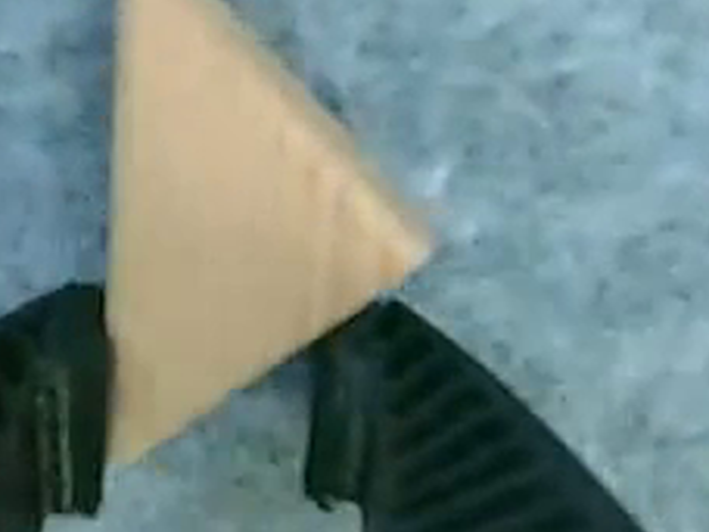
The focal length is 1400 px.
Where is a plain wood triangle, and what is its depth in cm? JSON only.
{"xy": [256, 228], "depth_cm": 10.4}
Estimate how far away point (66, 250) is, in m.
0.116
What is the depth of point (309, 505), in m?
0.130
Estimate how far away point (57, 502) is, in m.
0.111
